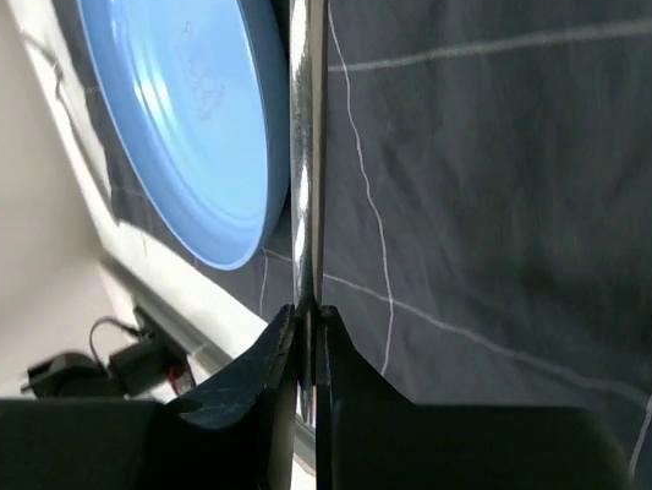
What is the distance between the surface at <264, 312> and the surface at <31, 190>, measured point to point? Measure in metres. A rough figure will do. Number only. 0.62
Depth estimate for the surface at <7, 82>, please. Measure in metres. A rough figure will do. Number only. 0.68
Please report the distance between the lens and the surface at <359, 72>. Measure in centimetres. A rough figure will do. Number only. 15
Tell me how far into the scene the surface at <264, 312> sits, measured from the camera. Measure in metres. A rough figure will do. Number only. 0.28
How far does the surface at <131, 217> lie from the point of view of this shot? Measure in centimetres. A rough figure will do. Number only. 45
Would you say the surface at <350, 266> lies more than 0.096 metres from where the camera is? yes
